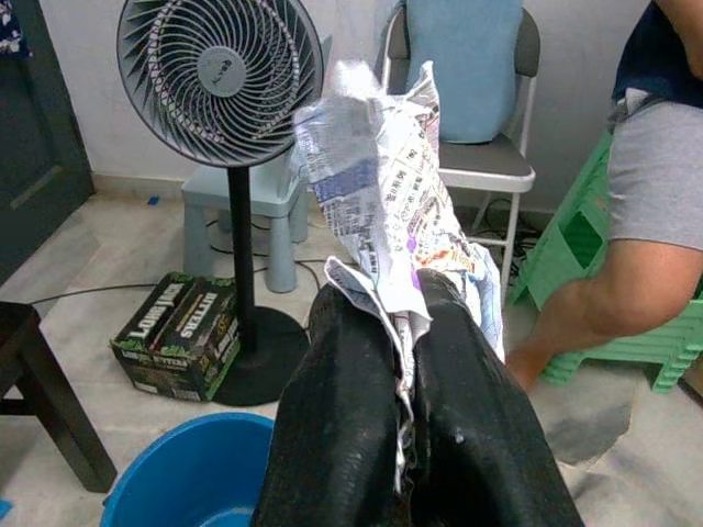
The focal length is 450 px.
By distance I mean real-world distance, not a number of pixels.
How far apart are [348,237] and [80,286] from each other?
1.290m

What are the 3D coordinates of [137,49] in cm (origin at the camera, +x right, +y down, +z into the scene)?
(-26.1, -25.7, 54.7)

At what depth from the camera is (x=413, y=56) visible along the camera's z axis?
1.158 m

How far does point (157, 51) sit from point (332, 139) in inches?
23.05

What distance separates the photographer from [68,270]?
47.36 inches

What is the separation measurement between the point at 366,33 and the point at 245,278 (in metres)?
0.783

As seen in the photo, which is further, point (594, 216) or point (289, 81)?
point (594, 216)

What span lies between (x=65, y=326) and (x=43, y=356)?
1.784 feet

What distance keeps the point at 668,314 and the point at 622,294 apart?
2.54 inches

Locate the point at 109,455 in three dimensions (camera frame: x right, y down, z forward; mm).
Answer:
(-456, 370, 843)

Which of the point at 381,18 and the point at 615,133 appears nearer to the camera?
the point at 615,133

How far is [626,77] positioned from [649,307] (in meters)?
0.418

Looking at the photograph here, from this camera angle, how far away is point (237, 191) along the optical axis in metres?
0.797

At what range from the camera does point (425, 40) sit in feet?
3.699

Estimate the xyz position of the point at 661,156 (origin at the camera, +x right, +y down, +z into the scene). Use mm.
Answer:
(478, -158, 682)

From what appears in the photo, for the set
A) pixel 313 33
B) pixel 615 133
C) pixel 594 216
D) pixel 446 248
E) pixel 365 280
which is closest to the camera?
pixel 365 280

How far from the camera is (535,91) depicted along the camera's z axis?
1.298m

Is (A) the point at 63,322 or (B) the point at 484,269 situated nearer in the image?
(B) the point at 484,269

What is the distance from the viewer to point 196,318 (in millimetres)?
912

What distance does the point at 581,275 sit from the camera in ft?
3.139

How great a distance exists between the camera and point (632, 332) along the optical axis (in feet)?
2.269

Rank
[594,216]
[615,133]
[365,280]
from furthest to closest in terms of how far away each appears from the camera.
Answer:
[594,216]
[615,133]
[365,280]

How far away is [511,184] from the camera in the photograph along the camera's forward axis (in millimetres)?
1045
